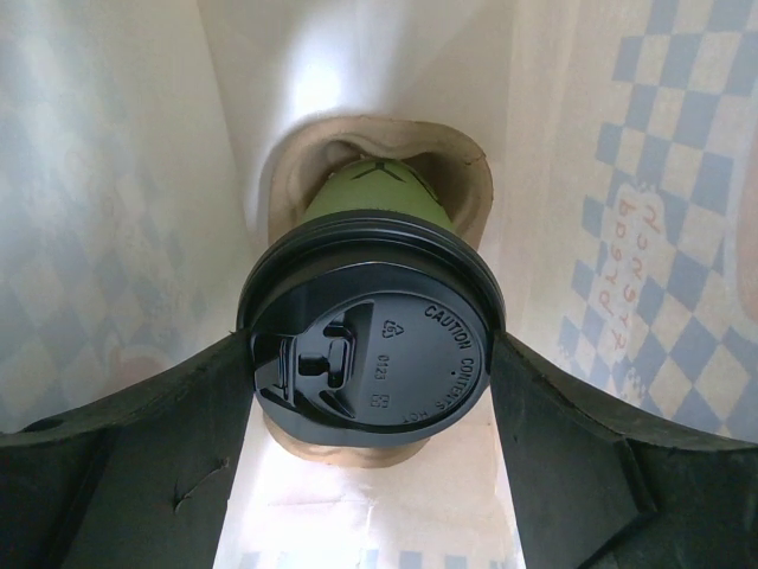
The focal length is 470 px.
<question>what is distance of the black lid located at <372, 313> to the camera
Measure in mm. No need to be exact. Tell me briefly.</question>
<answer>Depth: 129 mm.</answer>
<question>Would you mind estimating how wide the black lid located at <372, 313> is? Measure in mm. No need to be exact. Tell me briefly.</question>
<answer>Around 74 mm, I'd say.</answer>
